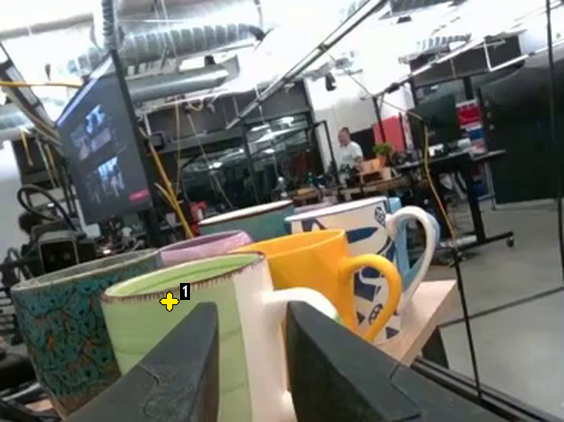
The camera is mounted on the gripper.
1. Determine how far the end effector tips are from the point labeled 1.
Roughly 11 cm.
